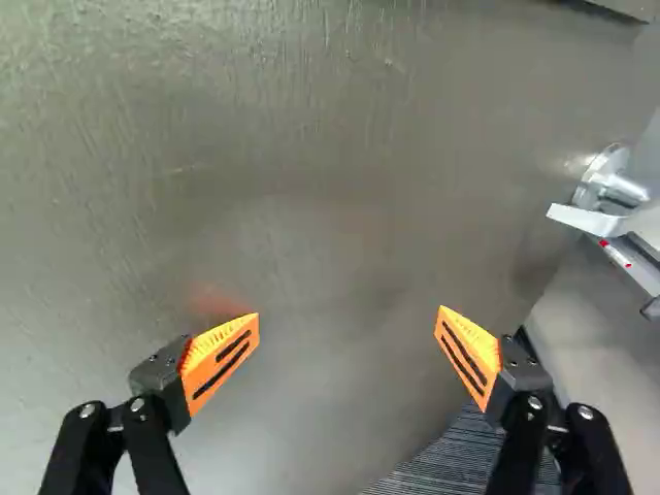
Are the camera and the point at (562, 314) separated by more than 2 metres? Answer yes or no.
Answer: No
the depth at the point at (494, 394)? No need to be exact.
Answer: Estimated at 0.12 metres.
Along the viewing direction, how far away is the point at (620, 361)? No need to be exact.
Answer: Close to 0.83 metres.
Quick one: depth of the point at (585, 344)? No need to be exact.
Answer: It's 0.97 metres away.
